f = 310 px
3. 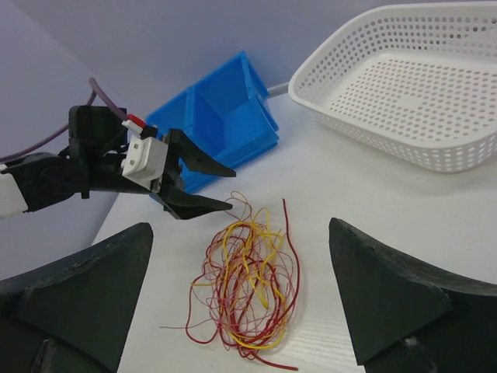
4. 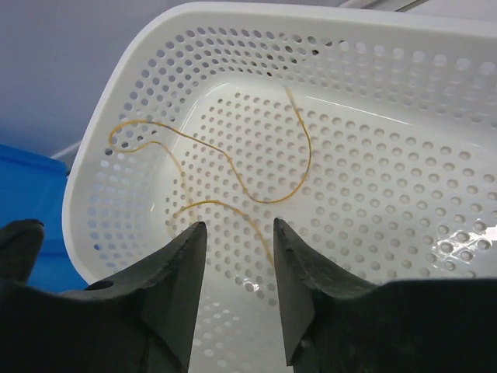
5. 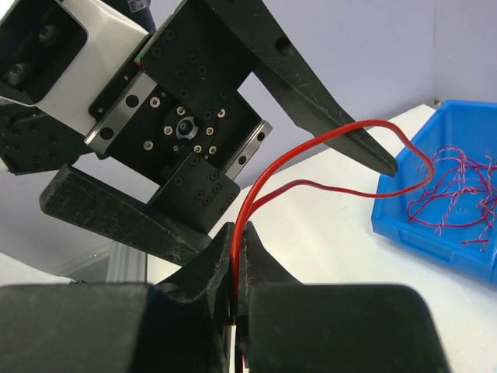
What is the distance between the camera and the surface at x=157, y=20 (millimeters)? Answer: 498 millimeters
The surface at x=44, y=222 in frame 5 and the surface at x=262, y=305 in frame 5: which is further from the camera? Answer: the surface at x=44, y=222 in frame 5
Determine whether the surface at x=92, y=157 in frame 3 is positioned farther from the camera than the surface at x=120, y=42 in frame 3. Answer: nope
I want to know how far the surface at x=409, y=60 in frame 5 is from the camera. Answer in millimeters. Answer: 646 millimeters
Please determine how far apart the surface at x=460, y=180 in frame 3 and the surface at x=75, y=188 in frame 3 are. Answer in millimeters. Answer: 468 millimeters
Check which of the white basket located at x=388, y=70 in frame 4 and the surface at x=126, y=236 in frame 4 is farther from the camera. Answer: the surface at x=126, y=236 in frame 4
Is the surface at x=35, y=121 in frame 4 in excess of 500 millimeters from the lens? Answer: nope
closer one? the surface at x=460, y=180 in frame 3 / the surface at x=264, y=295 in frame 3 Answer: the surface at x=460, y=180 in frame 3
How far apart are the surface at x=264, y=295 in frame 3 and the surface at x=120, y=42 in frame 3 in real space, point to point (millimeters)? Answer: 700 millimeters
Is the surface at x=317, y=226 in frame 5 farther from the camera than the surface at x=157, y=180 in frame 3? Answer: yep
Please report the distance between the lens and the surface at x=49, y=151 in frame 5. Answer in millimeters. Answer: 225 millimeters
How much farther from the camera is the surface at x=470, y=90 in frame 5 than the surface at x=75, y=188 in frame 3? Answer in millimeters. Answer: 261 millimeters
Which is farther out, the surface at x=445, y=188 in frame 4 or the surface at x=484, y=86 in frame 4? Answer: the surface at x=445, y=188 in frame 4
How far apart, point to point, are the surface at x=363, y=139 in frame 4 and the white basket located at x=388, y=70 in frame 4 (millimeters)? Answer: 58 millimeters
